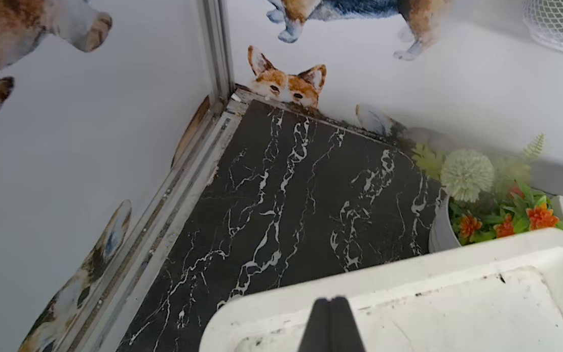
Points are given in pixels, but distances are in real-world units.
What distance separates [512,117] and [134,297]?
597 mm

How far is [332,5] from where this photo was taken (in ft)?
1.467

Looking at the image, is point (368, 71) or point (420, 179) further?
point (420, 179)

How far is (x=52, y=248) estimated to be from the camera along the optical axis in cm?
43.1

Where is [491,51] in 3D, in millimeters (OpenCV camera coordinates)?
(290, -160, 416)

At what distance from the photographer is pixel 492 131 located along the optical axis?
52.4 centimetres

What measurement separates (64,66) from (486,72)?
50.9 cm

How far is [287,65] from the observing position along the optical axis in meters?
0.566

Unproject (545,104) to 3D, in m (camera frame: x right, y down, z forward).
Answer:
(0.397, -0.098, 0.450)

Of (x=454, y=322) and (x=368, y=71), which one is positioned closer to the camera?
(x=454, y=322)

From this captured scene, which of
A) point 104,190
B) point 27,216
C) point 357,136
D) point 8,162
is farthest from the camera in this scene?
point 357,136

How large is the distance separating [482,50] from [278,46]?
12.21 inches

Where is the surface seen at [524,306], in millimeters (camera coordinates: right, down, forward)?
(172, 86, 233)

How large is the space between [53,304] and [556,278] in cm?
52.3

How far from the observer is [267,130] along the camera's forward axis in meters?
0.605

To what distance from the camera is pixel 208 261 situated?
508 millimetres

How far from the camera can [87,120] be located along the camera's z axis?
1.296 ft

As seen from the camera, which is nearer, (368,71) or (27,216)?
(27,216)

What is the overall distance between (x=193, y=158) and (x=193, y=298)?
8.36 inches

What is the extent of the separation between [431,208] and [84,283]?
50.8cm

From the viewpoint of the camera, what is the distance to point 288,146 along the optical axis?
592mm

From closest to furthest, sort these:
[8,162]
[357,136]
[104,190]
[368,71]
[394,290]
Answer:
[394,290], [8,162], [104,190], [368,71], [357,136]

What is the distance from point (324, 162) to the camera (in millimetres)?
580
